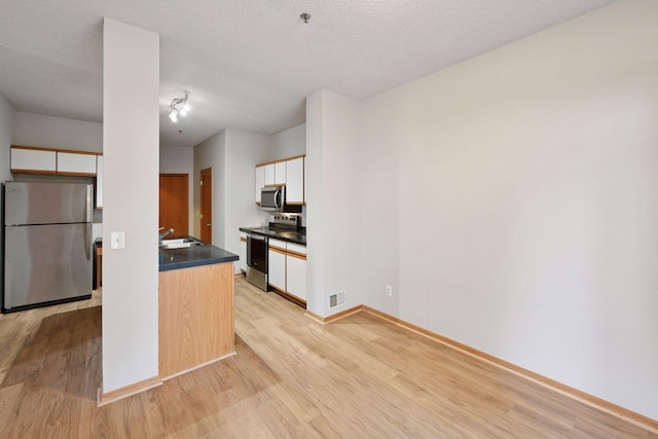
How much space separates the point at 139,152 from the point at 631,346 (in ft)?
11.4

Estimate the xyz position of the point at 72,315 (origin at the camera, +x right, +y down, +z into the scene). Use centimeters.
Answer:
(-304, 113, 336)

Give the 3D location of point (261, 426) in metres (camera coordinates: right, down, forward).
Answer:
(-0.40, 1.24, 1.70)

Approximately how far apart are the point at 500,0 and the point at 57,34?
3113 millimetres

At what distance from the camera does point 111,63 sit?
74.8 inches

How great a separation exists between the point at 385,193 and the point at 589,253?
70.6 inches

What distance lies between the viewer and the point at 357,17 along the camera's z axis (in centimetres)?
193

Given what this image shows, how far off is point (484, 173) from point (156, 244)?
2.66 metres

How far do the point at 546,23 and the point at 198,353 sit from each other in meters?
3.59

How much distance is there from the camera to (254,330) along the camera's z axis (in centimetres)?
296

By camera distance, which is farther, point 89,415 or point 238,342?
point 238,342

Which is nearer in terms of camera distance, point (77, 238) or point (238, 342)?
point (238, 342)

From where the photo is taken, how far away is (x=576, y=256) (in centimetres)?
196

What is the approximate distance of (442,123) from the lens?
269cm

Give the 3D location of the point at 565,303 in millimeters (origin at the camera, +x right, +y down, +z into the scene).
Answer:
(1680, 598, 2008)

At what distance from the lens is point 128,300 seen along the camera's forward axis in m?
1.95

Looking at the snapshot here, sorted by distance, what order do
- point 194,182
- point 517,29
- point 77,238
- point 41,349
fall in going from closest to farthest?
point 517,29 → point 41,349 → point 77,238 → point 194,182

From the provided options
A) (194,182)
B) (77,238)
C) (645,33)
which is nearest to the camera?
(645,33)

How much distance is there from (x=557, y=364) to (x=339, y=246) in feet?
6.92

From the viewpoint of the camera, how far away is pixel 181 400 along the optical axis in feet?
6.29

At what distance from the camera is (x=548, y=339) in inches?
82.1

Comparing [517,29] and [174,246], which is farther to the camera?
[174,246]

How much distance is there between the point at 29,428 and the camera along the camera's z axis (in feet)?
5.41
